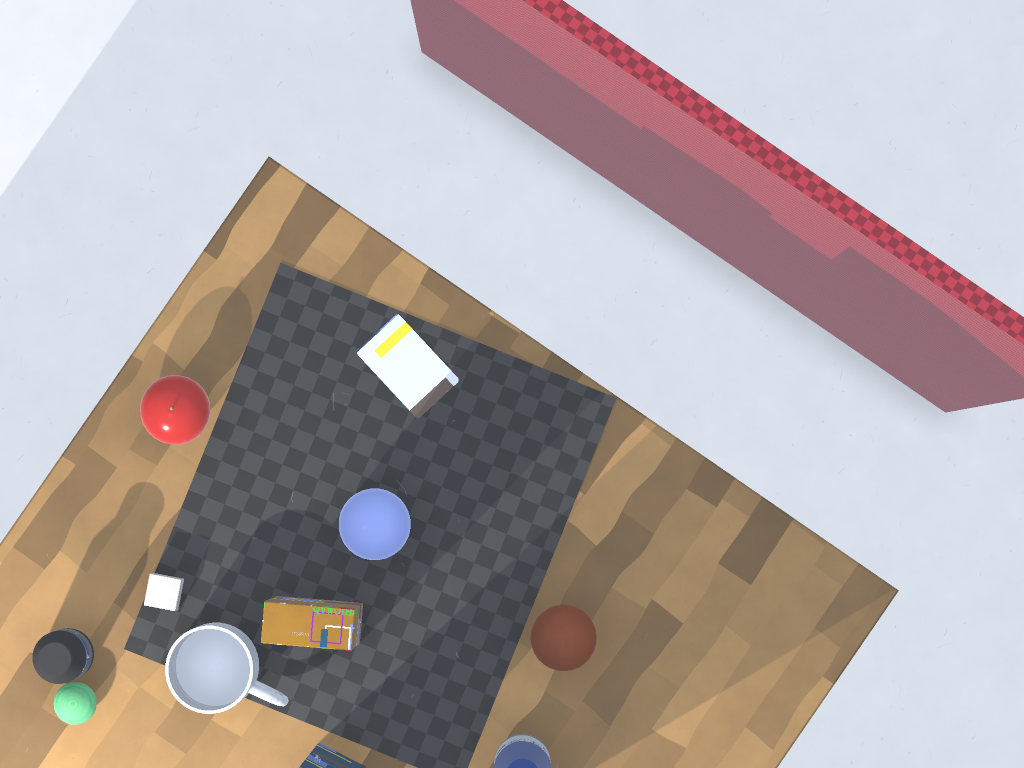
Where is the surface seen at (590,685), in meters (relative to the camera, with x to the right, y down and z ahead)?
(0.073, 0.282, 3.468)

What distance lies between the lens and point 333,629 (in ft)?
10.801

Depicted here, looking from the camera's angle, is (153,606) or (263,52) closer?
(153,606)

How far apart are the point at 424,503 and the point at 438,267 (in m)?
0.867

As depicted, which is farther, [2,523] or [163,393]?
[2,523]

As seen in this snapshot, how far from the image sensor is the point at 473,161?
14.128 feet

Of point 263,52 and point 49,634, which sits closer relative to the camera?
point 49,634

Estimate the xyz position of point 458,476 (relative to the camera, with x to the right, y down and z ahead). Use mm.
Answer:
(-50, 87, 3472)

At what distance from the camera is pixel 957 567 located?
429.2 cm

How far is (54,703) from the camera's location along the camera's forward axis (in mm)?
3440

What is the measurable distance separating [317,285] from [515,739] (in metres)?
0.464

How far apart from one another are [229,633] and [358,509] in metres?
0.164

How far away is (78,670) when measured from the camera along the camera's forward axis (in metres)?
3.393

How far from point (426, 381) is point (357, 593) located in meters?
0.209

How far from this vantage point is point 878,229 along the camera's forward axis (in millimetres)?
3243

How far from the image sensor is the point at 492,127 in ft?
14.132

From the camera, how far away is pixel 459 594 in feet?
11.381

